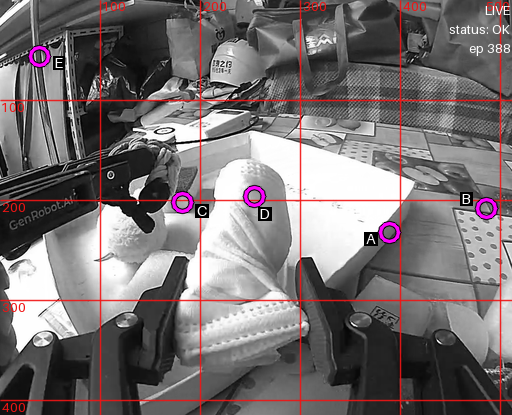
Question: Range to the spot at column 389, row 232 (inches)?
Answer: About 9.5 inches

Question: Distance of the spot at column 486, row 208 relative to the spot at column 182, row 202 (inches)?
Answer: About 14.1 inches

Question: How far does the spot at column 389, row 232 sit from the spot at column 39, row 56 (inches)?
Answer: About 39.6 inches

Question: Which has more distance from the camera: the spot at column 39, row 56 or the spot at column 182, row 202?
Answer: The spot at column 39, row 56

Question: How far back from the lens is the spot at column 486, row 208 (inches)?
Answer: About 11.1 inches

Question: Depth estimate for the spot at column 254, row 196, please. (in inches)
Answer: About 4.8 inches

